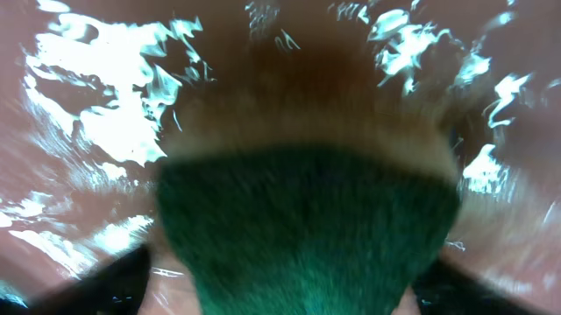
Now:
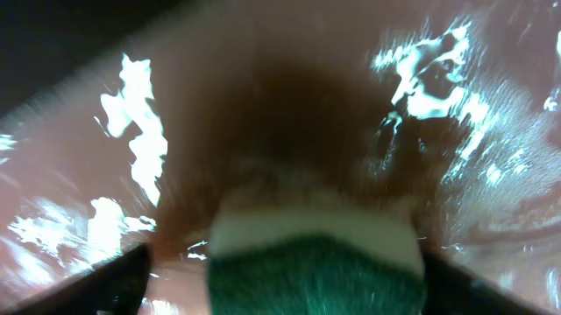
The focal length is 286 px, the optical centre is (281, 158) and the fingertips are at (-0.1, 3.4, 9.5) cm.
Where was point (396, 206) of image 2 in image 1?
[427, 113]
